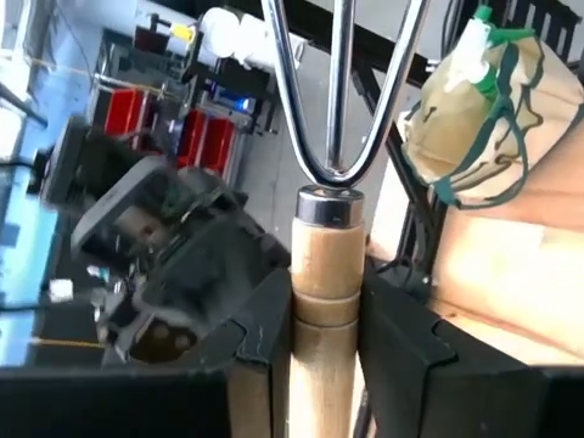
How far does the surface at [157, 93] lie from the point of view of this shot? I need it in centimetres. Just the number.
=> 457.9
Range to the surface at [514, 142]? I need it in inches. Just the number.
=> 17.6
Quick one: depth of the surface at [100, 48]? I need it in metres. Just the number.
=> 4.505
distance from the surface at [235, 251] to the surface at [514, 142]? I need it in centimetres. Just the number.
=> 39.0
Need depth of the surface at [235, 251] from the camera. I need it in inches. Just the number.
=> 7.6
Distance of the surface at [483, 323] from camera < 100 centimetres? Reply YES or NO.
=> YES
